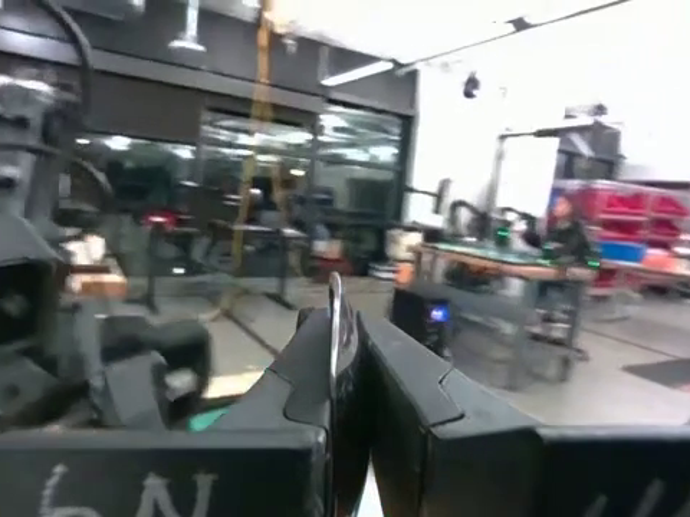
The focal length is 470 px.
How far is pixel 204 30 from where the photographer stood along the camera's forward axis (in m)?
4.589

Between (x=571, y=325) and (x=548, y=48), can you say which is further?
(x=548, y=48)

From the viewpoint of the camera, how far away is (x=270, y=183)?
5.083 m

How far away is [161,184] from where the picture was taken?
4.504 metres

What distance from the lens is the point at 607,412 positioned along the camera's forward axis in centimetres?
304.6

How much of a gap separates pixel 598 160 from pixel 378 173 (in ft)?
7.675

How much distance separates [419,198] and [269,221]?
1.779 m

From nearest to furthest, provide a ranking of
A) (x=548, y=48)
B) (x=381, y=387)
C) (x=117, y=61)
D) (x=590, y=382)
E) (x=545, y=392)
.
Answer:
1. (x=381, y=387)
2. (x=545, y=392)
3. (x=590, y=382)
4. (x=117, y=61)
5. (x=548, y=48)

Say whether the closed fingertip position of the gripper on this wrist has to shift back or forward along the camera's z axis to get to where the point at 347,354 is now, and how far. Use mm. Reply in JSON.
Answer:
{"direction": "back", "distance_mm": 27}

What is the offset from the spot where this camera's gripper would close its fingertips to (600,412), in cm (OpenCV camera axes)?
(158.1, 94.6, 292.7)

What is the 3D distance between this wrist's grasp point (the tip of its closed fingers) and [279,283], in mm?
5082

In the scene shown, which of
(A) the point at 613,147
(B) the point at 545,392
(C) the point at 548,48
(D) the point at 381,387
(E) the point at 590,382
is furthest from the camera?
(A) the point at 613,147

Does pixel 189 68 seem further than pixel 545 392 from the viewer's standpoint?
Yes

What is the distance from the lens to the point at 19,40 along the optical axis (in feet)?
12.626

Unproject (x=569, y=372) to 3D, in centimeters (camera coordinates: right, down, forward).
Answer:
(171.0, 87.2, 371.0)

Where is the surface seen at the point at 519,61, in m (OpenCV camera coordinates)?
(1.881, -2.143, 5.178)

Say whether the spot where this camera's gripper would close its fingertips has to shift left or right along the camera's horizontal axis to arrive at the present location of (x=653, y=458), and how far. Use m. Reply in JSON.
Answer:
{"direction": "right", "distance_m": 0.021}

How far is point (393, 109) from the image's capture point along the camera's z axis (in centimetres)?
565.1

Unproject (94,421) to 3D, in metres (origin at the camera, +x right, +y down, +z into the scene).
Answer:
(-0.105, 0.069, 0.189)

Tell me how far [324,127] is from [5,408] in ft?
17.656

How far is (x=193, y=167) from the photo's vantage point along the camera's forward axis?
464.4cm

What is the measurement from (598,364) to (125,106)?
4765mm

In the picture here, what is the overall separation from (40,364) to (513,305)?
3.553m

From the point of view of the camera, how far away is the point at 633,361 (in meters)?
4.077

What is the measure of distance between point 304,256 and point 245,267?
716 mm

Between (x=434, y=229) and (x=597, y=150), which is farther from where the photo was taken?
(x=597, y=150)

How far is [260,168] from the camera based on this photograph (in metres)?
5.014
